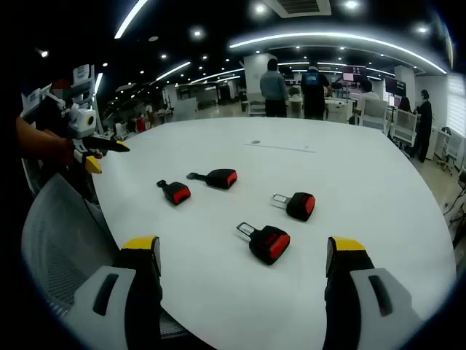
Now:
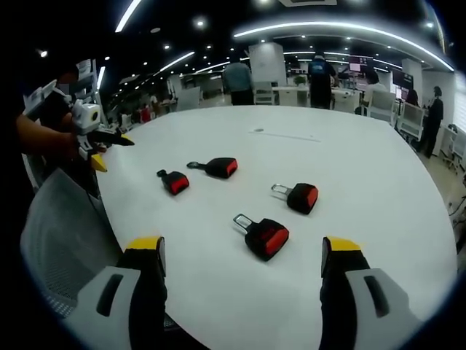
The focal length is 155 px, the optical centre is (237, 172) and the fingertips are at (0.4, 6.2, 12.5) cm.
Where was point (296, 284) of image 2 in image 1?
[299, 285]
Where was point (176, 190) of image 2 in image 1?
[178, 200]
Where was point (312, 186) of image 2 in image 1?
[310, 194]
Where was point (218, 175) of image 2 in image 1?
[219, 186]
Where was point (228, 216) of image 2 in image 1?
[230, 224]
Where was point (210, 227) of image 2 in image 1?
[214, 235]
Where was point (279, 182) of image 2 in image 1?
[278, 192]
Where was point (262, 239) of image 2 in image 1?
[265, 244]
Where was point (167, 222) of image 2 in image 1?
[168, 231]
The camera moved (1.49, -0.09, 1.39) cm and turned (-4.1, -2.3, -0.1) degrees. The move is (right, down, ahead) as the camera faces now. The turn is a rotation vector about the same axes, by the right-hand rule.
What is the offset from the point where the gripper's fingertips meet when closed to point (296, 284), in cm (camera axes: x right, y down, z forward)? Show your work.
Same point in image 1: (299, 285)
Lens distortion: too large to triangulate
Depth ≈ 15.0 cm
Right of the camera ≈ 7.7 cm
Down from the camera ≈ 14.4 cm
From the fingertips = (right, down, depth) - fingertips = (7.7, 14.4, 15.0) - (0.4, 6.2, 12.5) = (7.3, 8.2, 2.5) cm
Between the fingers? no
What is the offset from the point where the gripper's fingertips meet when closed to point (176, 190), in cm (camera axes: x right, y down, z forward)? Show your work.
Same point in image 1: (178, 200)
Lens distortion: too large to triangulate
Depth ≈ 34.0 cm
Right of the camera ≈ -14.2 cm
Down from the camera ≈ 4.2 cm
From the fingertips = (right, down, depth) - fingertips = (-14.2, 4.2, 34.0) - (0.4, 6.2, 12.5) = (-14.6, -2.0, 21.5) cm
Between the fingers? no
